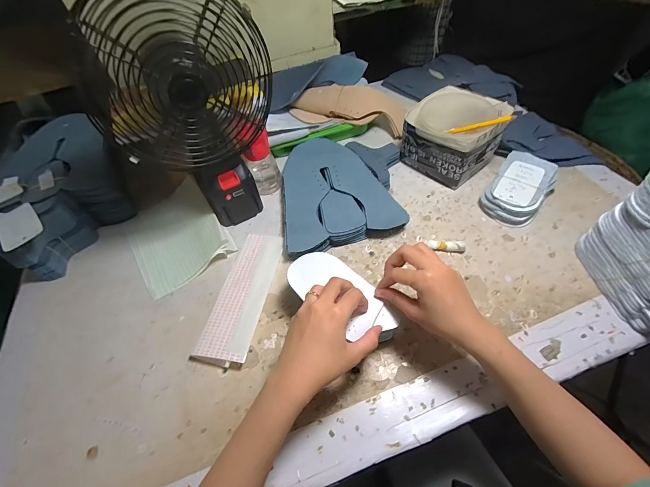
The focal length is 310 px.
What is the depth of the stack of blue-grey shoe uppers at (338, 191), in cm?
55.1
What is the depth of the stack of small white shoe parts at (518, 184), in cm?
51.4
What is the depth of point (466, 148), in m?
0.502
